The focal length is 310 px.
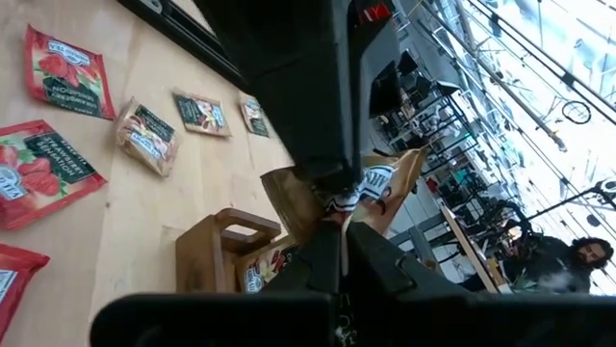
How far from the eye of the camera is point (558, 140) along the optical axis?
386.1 centimetres

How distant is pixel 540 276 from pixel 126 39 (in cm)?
288.8

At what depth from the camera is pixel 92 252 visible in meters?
0.214

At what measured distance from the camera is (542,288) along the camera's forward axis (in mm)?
2234

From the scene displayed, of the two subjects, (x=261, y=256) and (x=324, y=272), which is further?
(x=261, y=256)

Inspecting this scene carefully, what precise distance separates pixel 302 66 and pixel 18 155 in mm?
226

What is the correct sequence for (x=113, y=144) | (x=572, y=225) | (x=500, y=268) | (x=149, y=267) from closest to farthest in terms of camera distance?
(x=149, y=267) → (x=113, y=144) → (x=500, y=268) → (x=572, y=225)

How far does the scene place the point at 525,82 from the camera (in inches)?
160.66

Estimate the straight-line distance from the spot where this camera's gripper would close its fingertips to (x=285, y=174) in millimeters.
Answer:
27

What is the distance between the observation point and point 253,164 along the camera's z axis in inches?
17.68

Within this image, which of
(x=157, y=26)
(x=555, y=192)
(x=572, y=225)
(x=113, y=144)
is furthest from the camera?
(x=555, y=192)

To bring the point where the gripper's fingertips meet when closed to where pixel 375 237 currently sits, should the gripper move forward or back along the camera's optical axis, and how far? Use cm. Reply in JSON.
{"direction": "back", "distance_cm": 2.2}

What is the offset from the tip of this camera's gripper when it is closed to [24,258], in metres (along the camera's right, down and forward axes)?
(-0.173, 0.029, 0.067)

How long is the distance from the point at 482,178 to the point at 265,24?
4949 mm

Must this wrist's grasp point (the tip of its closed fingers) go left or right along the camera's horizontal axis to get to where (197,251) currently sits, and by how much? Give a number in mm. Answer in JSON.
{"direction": "left", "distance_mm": 101}

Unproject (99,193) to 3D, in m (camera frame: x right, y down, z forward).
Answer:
(-0.164, 0.014, 0.241)

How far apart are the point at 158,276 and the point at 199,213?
82 mm

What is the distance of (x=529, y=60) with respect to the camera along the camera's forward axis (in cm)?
393.1

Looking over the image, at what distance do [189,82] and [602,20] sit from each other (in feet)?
14.375

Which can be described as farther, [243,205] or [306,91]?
[243,205]

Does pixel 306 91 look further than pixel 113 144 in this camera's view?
No

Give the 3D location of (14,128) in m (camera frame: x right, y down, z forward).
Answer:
(-0.204, -0.032, 0.213)

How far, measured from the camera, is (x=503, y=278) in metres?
2.386

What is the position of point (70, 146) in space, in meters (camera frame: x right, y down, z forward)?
(-0.185, -0.022, 0.239)

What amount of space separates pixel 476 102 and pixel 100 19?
5.011 metres

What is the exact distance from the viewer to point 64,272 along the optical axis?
0.638 ft

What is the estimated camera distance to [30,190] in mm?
199
